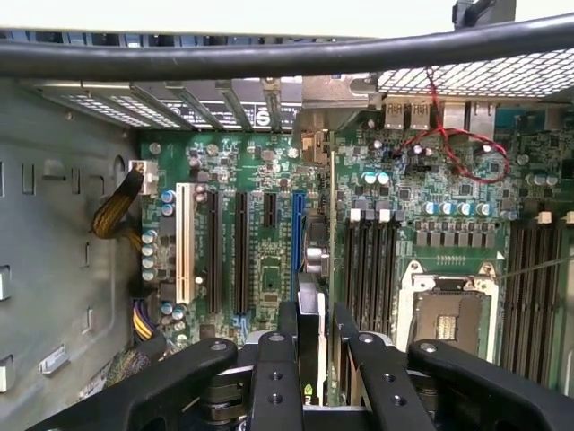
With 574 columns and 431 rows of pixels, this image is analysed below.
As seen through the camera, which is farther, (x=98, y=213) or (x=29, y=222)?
(x=98, y=213)

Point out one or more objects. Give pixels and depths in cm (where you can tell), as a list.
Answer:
- gpu (316, 260)
- CPU socket (449, 314): 26.7 cm

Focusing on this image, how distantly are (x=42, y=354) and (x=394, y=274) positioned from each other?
0.22 metres

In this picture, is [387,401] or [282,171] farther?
[282,171]

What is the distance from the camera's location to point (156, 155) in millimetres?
258

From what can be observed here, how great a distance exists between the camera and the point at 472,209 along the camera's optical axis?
25.8 cm

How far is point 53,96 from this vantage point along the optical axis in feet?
0.52

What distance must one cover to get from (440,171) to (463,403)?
19.9 cm

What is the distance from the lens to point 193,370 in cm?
9.1

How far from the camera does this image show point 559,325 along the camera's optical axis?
0.27 metres

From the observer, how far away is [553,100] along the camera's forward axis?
22.0 cm

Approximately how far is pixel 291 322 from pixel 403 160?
173 mm

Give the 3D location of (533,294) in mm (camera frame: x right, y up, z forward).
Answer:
(188, -57, 266)

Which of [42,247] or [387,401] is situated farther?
[42,247]

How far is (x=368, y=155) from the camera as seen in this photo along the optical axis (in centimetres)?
25.9

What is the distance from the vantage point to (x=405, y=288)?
26.4 cm

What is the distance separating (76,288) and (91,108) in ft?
0.33

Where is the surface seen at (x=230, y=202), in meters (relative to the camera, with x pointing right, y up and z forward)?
(-0.041, 0.013, 0.261)
